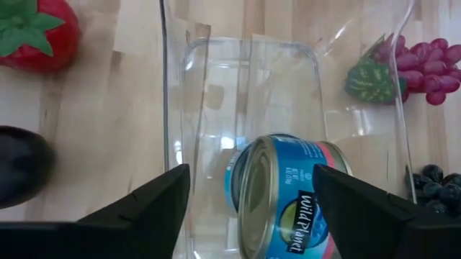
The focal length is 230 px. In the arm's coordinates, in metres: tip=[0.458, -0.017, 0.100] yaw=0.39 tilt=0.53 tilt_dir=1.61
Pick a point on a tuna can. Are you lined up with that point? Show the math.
Tuna can: at (284, 198)
Spot straight below the gripper: (219, 169)
Offset right in the image ≈ 0.016 m
Offset up in the image ≈ -0.012 m
Image right, in the arm's axes = (cos(yaw), sin(yaw)) = (cos(0.39), sin(0.39)) = (0.925, 0.380)
Image up, in the arm's axes = (-sin(yaw), cos(yaw)) = (-0.380, 0.925)
Move = offset right · image right + offset up · image up = 0.016 · (0.925, 0.380) + (-0.012) · (-0.380, 0.925) = (0.019, -0.005) m
Goal = tip + move = (0.458, -0.017) + (0.019, -0.005) = (0.477, -0.022) m
Distance to move = √(0.019² + (-0.005)²) = 0.01965 m
Lined up (within 0.02 m)? 0.01965 < 0.02, so yes
